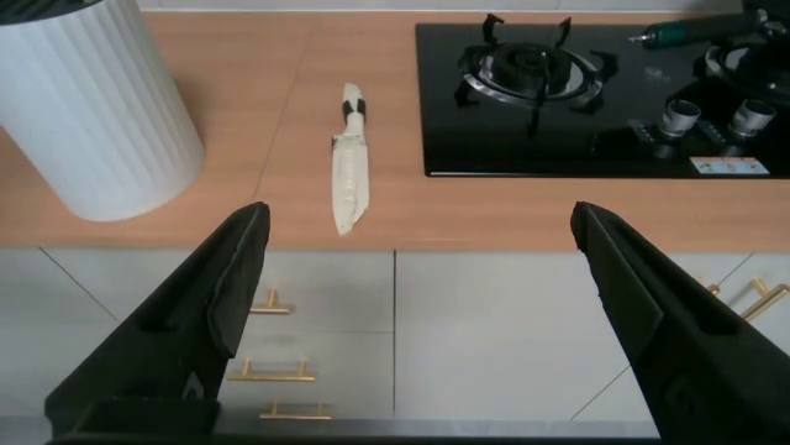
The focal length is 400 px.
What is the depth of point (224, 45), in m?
0.70
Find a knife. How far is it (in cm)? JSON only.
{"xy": [351, 161], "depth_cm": 48.2}
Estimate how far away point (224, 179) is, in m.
0.47
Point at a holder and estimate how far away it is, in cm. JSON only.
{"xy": [93, 111], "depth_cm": 35.8}
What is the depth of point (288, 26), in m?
0.75
